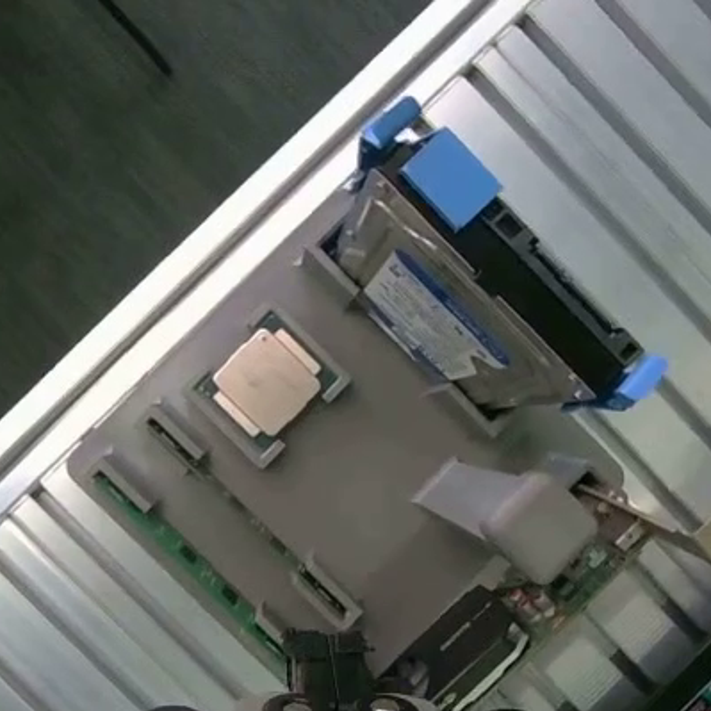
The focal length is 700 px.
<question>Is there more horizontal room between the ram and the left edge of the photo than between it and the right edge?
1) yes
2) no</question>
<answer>2)</answer>
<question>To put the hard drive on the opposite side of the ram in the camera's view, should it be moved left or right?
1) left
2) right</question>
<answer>1)</answer>
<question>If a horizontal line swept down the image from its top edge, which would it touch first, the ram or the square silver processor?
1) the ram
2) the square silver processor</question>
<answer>2)</answer>
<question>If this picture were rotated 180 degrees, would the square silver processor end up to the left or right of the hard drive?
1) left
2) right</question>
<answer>2)</answer>
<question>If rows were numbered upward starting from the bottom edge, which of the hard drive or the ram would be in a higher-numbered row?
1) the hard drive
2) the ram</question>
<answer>1)</answer>
